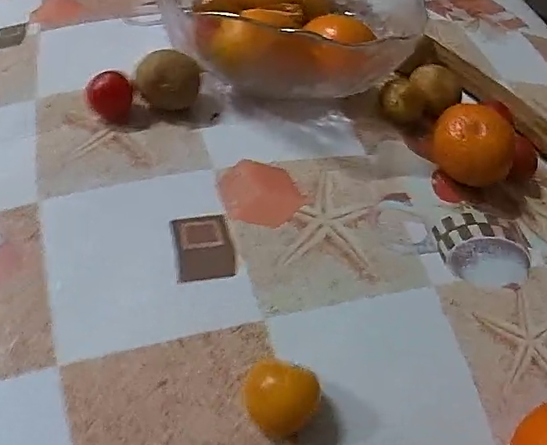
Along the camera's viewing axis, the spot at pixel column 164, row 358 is 137 millimetres out.
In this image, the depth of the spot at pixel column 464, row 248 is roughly 184 millimetres.
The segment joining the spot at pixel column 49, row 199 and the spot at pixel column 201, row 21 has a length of 87 millimetres.
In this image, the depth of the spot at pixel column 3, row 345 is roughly 129 millimetres.
